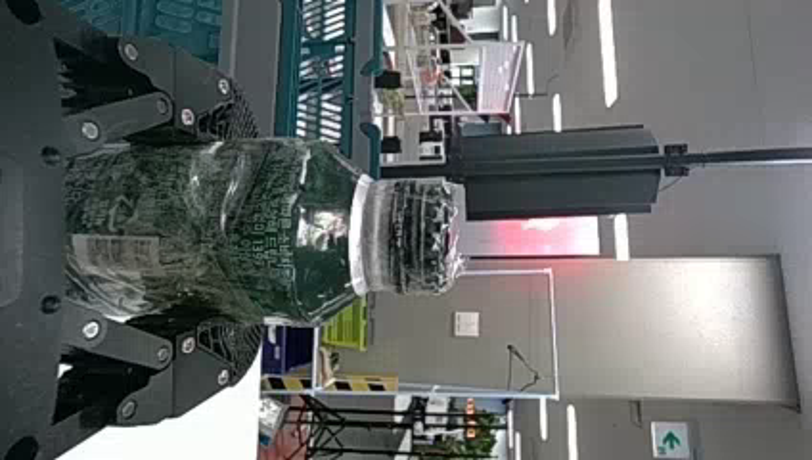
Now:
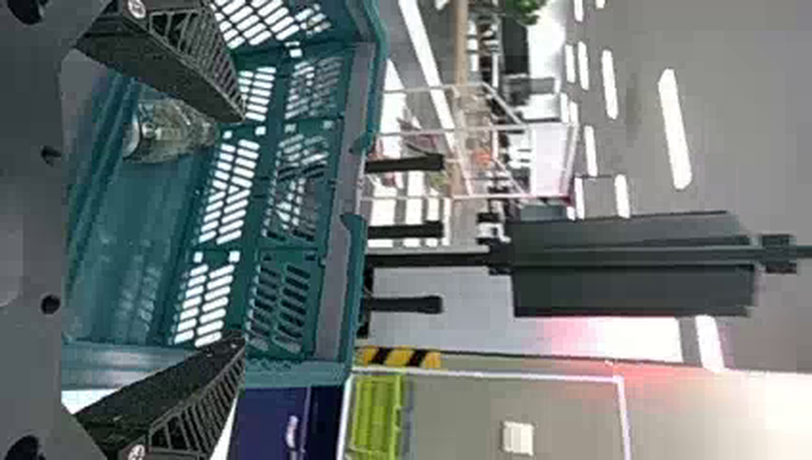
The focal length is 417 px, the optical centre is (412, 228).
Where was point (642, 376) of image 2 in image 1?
[567, 267]
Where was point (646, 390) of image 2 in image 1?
[570, 277]
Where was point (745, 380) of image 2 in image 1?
[646, 265]
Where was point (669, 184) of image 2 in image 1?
[599, 103]
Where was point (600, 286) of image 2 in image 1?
[539, 191]
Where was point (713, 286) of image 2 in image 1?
[627, 188]
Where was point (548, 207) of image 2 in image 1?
[488, 125]
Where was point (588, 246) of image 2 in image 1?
[531, 156]
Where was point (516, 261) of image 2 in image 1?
[469, 171]
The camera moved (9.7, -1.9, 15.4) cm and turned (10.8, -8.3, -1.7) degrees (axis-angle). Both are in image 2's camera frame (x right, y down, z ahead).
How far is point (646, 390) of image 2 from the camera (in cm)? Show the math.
Match in image 1: (570, 277)
Lens distortion: small
Corrected for the turn = (570, 277) rotated by (-10.8, 8.3, 1.7) degrees = (650, 373)
Disparity in y = 373 − 390 = -17 px
Pixels from centre = 373 − 228 = 145 px
Depth = (focal length × move down − pixels from centre × move ahead) ÷ disparity = (417 × (-1.9) − 145 × 15.4) ÷ (-17) = (-792.3 − 2233) ÷ (-17) = -3025.3 ÷ (-17) = 178.0 cm
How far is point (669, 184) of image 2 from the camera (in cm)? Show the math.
Match in image 1: (599, 103)
Lens distortion: small
Corrected for the turn = (599, 103) rotated by (-10.8, 8.3, 1.7) degrees = (671, 185)
Disparity in x = 671 − 669 = 2 px, too small to triangulate
Depth ≈ 416.4 cm
